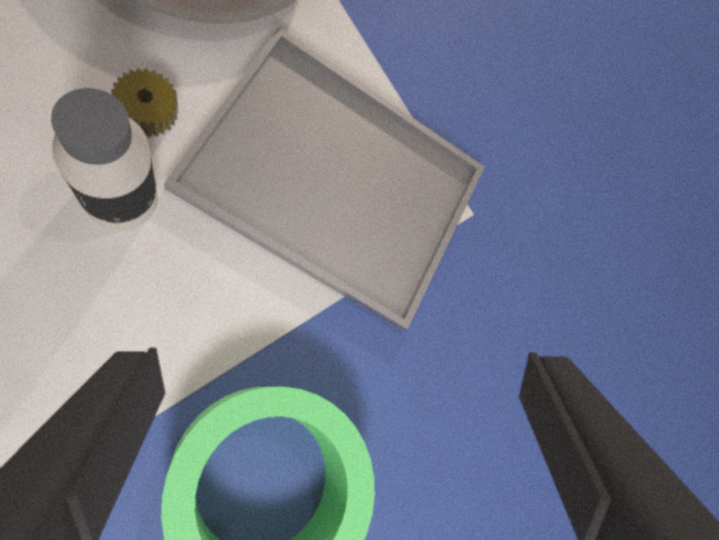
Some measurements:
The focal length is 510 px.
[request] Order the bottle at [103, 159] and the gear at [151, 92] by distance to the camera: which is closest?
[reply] The bottle
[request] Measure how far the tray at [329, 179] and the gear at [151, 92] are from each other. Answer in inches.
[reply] 4.8 inches
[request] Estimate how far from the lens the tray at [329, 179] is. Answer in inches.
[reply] 13.7 inches
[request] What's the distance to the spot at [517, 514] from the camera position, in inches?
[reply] 13.5 inches
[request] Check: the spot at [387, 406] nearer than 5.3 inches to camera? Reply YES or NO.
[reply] NO
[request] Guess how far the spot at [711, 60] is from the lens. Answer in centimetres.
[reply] 50.5 centimetres
